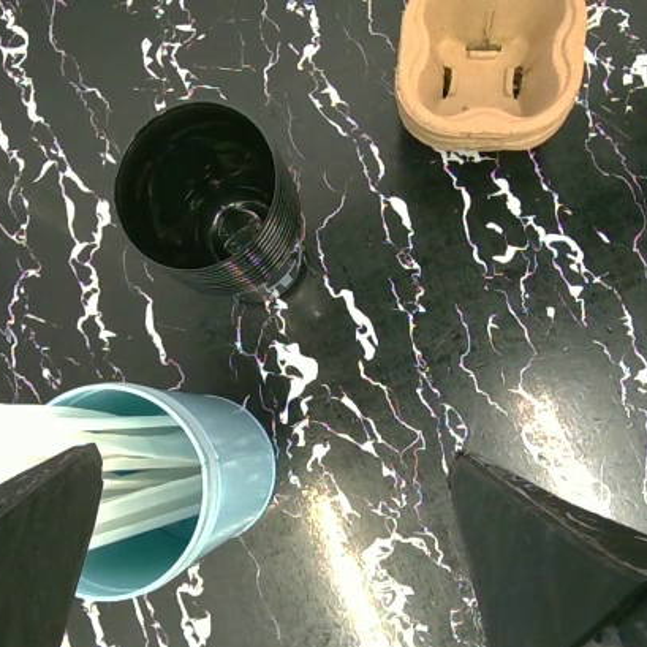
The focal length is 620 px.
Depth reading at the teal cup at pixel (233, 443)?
Around 35.3cm
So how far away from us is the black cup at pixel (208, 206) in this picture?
Around 39.0cm
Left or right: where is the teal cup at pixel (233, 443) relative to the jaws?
Left
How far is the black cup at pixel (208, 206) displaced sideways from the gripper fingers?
4.7cm to the left
